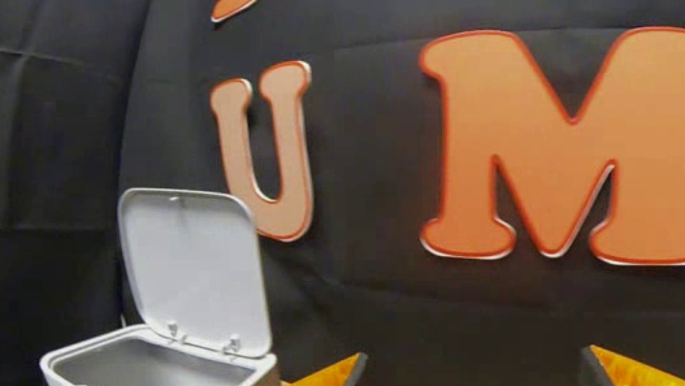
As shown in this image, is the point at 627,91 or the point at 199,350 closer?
the point at 627,91

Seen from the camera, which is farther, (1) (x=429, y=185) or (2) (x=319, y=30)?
(2) (x=319, y=30)

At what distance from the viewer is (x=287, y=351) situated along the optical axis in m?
0.70

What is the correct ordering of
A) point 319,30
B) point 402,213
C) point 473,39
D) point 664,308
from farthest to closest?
point 319,30
point 402,213
point 473,39
point 664,308

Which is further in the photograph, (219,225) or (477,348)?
(477,348)

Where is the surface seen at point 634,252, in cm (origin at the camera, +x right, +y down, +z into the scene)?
(30.9, 7.9, 36.2)

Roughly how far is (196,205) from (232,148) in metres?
0.28

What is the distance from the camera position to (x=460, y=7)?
0.47m

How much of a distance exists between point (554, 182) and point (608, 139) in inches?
3.23

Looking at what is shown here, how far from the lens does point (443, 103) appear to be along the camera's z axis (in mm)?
484

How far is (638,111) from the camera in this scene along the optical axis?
0.35 meters

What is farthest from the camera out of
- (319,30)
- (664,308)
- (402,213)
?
(319,30)

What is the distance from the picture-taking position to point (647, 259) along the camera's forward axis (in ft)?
1.16

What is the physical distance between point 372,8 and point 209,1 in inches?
16.25

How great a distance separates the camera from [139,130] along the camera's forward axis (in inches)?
29.46

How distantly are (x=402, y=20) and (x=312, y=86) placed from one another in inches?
6.90

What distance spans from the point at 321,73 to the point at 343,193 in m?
0.20

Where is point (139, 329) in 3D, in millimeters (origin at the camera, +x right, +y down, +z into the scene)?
(-269, 190, 458)

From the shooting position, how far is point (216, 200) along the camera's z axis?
16.14 inches

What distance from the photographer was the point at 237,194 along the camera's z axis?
26.76 inches

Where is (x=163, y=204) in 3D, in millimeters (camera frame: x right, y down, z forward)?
(-201, 16, 430)

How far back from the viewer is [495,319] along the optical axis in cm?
47.5

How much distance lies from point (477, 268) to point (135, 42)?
0.88 meters
